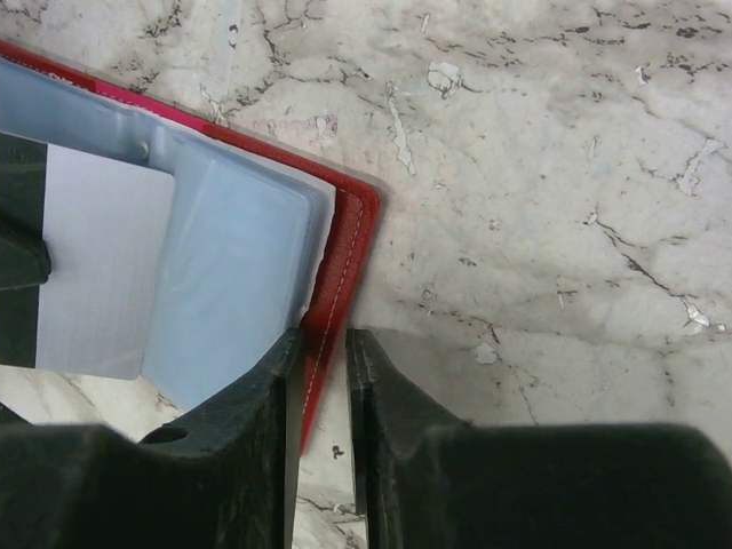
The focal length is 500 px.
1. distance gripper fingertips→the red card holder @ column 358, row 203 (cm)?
That's about 4.2 centimetres.
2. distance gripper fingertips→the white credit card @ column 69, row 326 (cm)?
That's about 8.9 centimetres.
